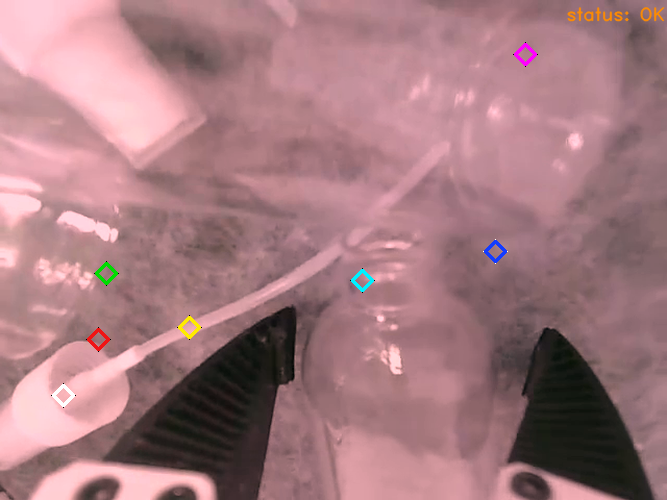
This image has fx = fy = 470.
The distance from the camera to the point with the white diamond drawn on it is 115 millimeters.
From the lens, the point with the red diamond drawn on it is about 126 millimeters away.
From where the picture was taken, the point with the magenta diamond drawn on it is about 94 millimeters away.
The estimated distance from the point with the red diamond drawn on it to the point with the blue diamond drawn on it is 105 millimeters.
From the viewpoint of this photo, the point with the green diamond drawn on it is 117 millimeters away.
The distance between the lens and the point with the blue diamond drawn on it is 112 millimeters.
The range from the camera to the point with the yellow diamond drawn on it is 124 millimeters.
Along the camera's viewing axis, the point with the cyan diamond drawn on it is 116 millimeters out.
